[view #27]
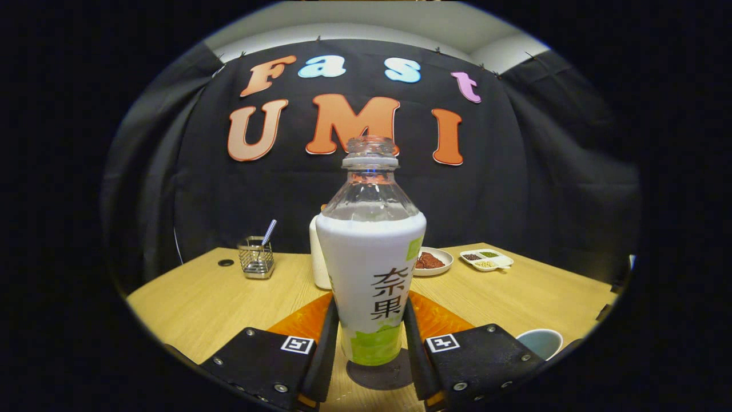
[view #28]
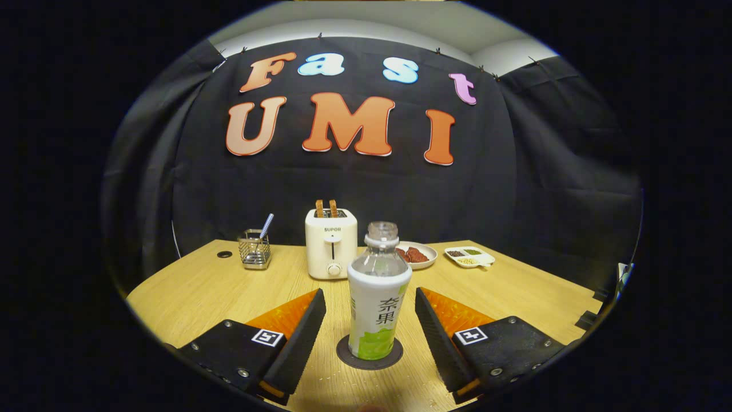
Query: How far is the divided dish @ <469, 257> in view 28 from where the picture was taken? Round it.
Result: The depth is 49 cm.
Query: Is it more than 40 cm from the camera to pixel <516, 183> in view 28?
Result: Yes.
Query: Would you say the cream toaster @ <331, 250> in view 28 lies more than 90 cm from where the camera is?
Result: No.
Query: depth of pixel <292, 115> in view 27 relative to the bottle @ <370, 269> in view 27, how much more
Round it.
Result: Pixel <292, 115> in view 27 is farther by 48 cm.
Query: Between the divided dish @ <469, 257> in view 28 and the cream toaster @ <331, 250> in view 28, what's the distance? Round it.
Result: 40 cm or so.
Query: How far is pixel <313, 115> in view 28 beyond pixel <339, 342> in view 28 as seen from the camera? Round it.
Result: 40 cm, approximately.
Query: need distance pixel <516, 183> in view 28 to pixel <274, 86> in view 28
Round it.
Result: Looks like 142 cm.
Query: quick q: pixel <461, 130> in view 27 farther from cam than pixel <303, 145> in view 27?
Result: Yes.
